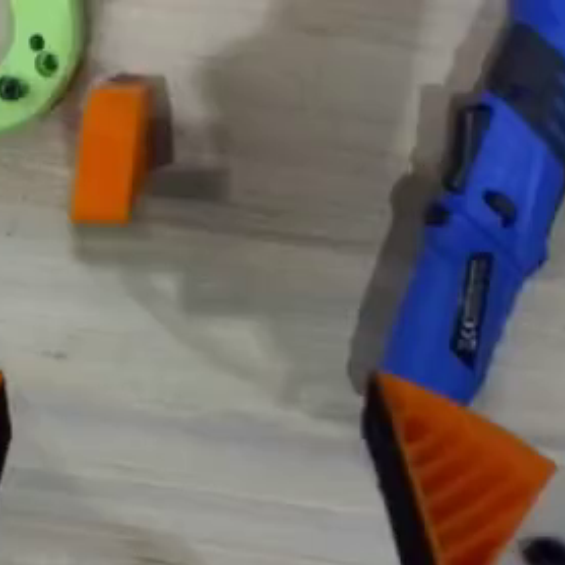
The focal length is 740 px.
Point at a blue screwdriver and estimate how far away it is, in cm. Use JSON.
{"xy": [513, 183], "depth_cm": 29.4}
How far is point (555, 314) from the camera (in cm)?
35.6
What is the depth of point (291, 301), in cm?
36.1
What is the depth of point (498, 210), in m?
0.297
